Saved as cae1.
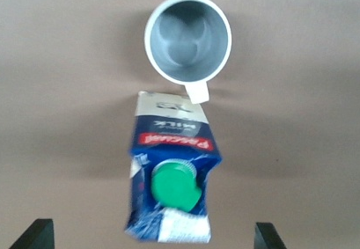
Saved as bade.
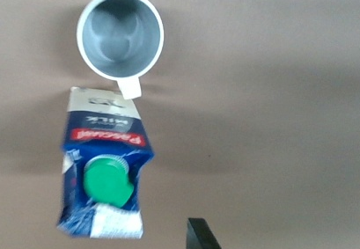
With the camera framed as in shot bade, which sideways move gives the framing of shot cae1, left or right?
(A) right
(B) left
B
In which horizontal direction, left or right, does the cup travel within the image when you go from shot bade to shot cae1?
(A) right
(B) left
A
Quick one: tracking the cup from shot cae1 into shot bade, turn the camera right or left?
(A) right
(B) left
B
